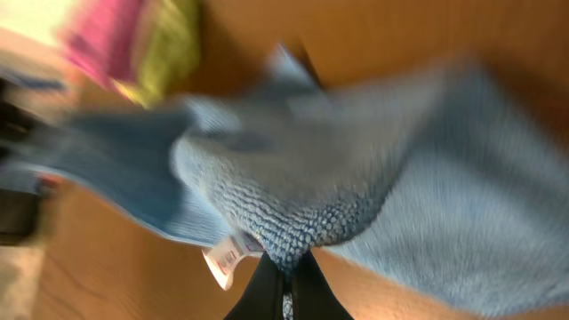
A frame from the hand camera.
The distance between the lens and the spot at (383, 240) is 17.5 centimetres.
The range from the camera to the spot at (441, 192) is 15.8 centimetres.
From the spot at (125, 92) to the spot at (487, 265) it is 45.0 centimetres.
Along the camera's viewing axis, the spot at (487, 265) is 14.1 centimetres out.
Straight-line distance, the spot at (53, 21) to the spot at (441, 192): 99.7 centimetres.
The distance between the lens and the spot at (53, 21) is 76.1 centimetres.
